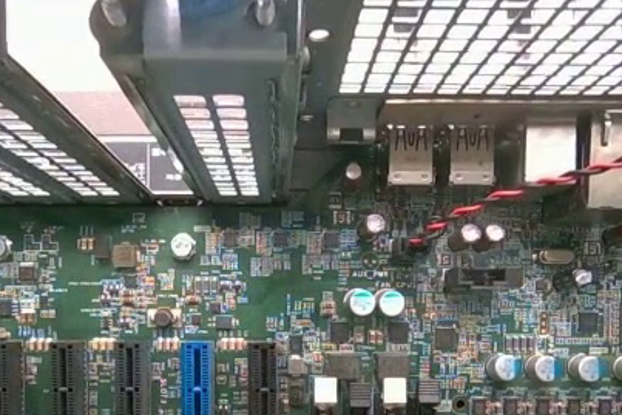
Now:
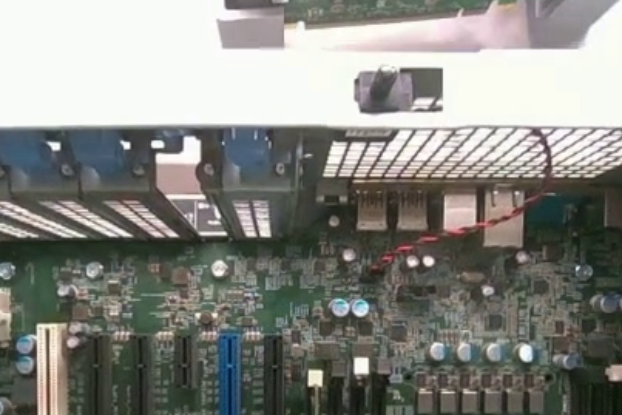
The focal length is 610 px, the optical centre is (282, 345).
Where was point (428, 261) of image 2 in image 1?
[494, 232]
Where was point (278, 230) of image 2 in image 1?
[269, 186]
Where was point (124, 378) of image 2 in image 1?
[43, 406]
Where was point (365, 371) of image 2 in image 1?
[399, 397]
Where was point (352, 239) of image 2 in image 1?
[379, 202]
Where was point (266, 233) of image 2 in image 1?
[251, 192]
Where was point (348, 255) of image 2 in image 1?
[373, 223]
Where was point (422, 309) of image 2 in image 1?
[480, 304]
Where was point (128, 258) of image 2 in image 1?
[49, 229]
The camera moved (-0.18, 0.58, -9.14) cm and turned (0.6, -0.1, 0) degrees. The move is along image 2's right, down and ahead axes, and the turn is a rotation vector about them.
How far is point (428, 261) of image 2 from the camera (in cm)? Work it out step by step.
Same point in image 1: (494, 232)
Lens distortion: small
With the camera's turn undone = (494, 232) rotated by (-0.6, 0.1, 0) degrees = (495, 239)
Shift in x = 495 - 428 = 67 px
Pixels from centre = 495 - 282 = 213 px
Depth = (focal length · move right - pixels from centre · move ahead) / shift = (610 · (-0.18) - 213 · (-9.14)) / 67 = (-109.8 - (-1946.82)) / 67 = 1837.02 / 67 = 27.4 cm
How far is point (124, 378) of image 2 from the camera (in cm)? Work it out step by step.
Same point in image 1: (43, 406)
Lens distortion: small
With the camera's turn undone = (43, 406) rotated by (-0.6, 0.1, 0) degrees = (44, 412)
Shift in x = 44 - 124 = -80 px
Pixels from centre = 44 - 282 = -238 px
Depth = (focal length · move right - pixels from centre · move ahead) / shift = (610 · (-0.18) - (-238) · (-9.14)) / (-80) = (-109.8 - 2175.32) / (-80) = -2285.12 / (-80) = 28.6 cm
